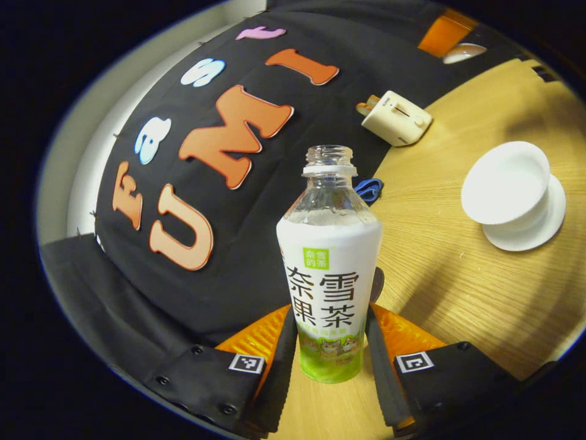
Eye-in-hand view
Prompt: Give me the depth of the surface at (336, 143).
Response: From where the picture was taken, the surface at (336, 143) is about 24.8 in away.

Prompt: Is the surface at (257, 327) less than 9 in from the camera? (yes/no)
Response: yes

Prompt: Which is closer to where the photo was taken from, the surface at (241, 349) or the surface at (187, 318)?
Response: Between the surface at (241, 349) and the surface at (187, 318), the one that comes first in depth is the surface at (241, 349).

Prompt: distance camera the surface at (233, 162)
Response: Along the camera's viewing axis, the surface at (233, 162) is 24.9 in out.

